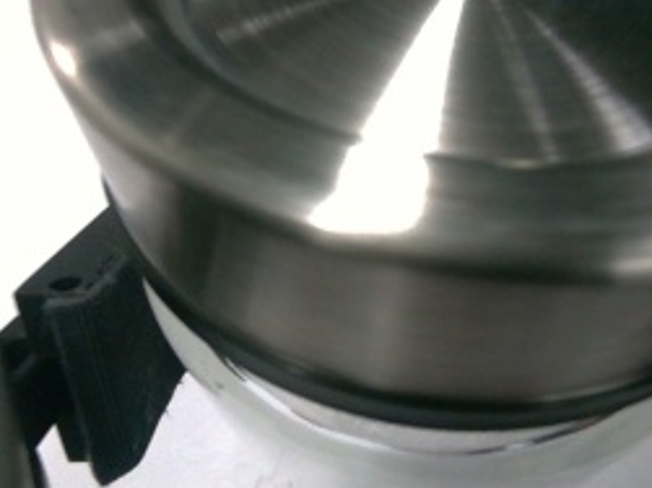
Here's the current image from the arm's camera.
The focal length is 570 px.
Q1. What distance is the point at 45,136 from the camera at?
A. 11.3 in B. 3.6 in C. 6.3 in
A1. A

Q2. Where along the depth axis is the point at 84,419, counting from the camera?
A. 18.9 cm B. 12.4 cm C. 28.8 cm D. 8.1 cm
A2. D

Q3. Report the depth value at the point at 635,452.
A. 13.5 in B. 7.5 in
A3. B

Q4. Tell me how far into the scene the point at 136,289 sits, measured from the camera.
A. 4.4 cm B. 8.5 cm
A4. B

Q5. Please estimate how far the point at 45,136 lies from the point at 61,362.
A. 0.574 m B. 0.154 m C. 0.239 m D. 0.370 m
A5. C

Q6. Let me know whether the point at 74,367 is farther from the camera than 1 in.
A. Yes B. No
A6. A

